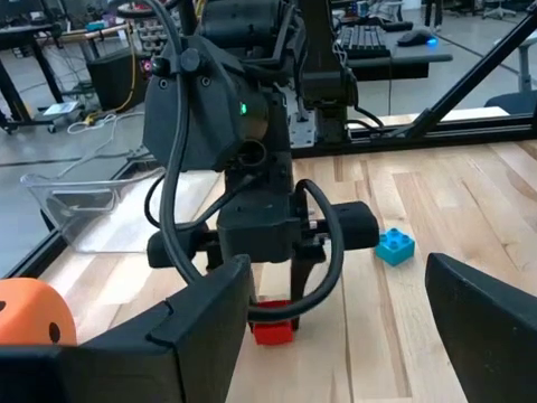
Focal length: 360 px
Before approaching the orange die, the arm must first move 9.1 in to the left and 4.4 in down.
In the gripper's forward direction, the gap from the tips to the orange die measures 5.0 in.
